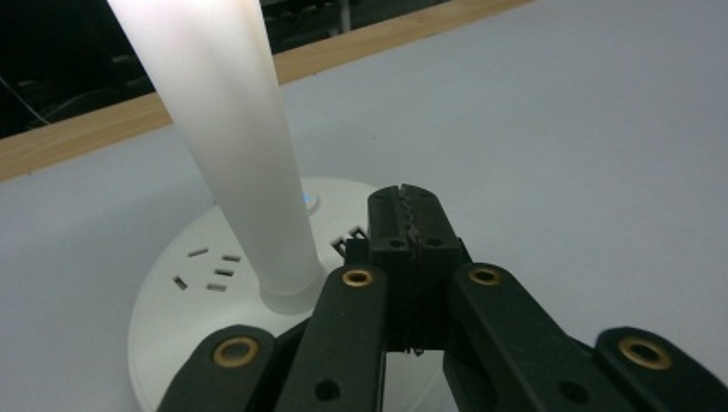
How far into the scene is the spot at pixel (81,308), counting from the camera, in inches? approximately 6.5 in
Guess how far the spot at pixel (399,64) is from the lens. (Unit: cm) approximately 30.0 cm
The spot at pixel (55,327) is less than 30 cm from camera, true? yes
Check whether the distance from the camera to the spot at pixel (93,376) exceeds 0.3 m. no
